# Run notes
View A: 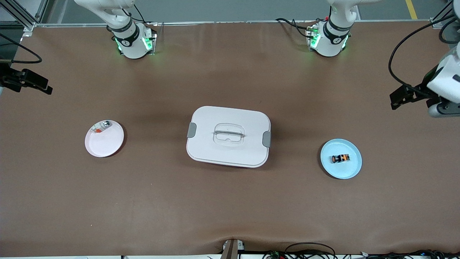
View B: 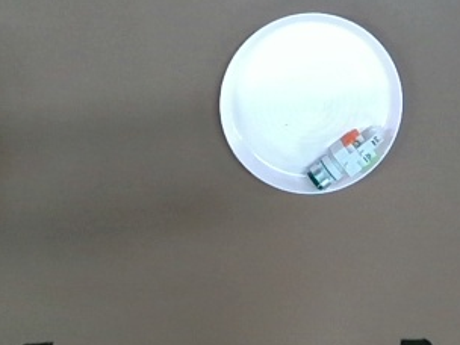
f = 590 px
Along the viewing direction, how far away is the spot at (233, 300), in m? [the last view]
~0.663m
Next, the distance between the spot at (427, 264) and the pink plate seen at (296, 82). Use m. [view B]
~0.248m
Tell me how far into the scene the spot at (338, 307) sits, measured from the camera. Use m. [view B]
~0.658m
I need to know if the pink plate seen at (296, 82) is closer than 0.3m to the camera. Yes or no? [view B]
no
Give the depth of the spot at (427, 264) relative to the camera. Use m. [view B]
~0.638m
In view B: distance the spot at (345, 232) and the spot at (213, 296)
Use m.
~0.164m
